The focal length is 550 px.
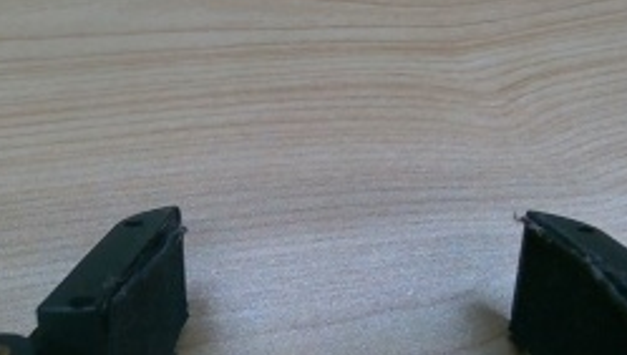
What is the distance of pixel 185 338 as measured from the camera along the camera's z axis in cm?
10.0

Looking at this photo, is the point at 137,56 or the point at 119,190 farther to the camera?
the point at 137,56

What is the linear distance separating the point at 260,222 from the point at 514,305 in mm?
53

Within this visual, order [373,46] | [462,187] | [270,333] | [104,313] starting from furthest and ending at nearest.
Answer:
[373,46], [462,187], [270,333], [104,313]

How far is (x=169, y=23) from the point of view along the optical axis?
148mm

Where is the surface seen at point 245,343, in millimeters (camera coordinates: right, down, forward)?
(-13, 31, 100)

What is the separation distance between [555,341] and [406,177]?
51 millimetres

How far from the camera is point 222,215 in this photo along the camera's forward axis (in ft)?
0.379

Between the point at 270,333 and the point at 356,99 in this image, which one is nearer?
the point at 270,333

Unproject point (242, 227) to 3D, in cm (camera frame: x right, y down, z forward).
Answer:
(-1.5, 1.1, 11.4)

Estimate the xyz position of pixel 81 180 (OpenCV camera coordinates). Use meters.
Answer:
(-0.051, 0.001, 0.119)

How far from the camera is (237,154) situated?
4.90 inches

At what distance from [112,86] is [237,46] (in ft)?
0.110

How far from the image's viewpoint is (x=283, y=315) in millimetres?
104

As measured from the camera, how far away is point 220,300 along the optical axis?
10.5cm

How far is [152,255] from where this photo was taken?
3.00 inches

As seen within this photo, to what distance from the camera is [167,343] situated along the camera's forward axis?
0.080 m

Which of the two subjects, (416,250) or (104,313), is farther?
(416,250)

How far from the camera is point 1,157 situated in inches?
4.78

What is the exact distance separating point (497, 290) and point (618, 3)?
0.334ft

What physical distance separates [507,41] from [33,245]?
127 millimetres

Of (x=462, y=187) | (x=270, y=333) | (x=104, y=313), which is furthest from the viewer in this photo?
(x=462, y=187)
